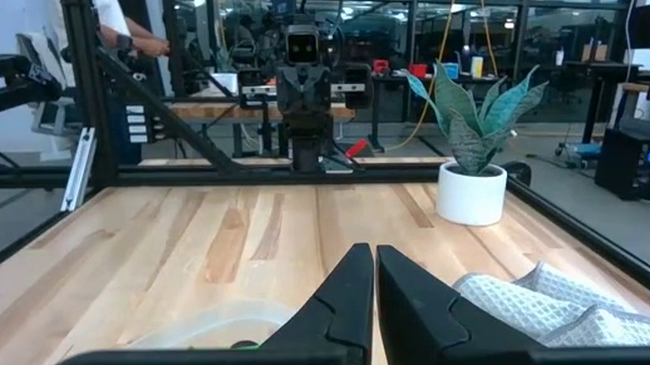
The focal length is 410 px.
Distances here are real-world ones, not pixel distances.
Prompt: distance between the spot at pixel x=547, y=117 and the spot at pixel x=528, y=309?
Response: The distance from the spot at pixel x=547, y=117 to the spot at pixel x=528, y=309 is 518.7 cm.

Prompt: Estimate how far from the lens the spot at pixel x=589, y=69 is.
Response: The estimated depth of the spot at pixel x=589, y=69 from the camera is 360.9 cm.

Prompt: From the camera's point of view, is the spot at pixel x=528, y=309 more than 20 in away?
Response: No

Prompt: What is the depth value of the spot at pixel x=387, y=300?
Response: From the viewpoint of this photo, the spot at pixel x=387, y=300 is 8.6 cm away.

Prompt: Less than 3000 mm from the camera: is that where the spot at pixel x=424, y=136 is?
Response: No

